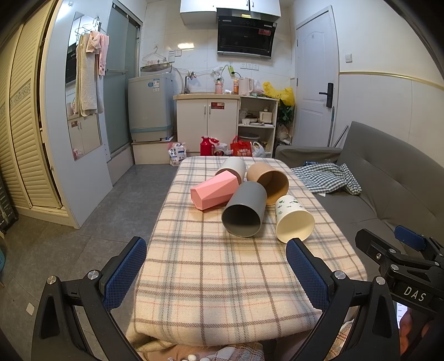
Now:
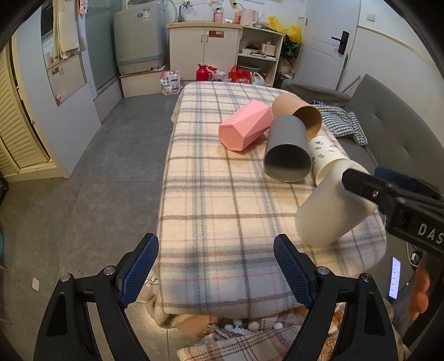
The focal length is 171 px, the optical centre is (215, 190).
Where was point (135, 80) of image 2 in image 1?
[145, 148]
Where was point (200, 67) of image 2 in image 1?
[204, 139]
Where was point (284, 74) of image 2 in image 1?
[283, 139]
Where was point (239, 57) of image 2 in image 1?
[239, 127]
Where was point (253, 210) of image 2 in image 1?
[215, 260]
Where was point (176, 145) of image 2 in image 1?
[164, 210]
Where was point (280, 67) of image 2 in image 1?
[278, 133]
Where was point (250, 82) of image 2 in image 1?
[251, 152]
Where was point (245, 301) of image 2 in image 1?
[199, 325]
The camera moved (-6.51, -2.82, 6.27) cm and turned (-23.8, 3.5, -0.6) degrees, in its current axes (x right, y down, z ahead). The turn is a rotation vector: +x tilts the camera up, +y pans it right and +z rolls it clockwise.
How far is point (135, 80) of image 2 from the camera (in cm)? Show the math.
In image 1: (145, 148)
Lens distortion: too large to triangulate
Depth by eye ~ 138.9 cm
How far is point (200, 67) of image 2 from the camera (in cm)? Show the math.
In image 1: (204, 139)
Lens distortion: too large to triangulate
Depth by eye ~ 123.7 cm
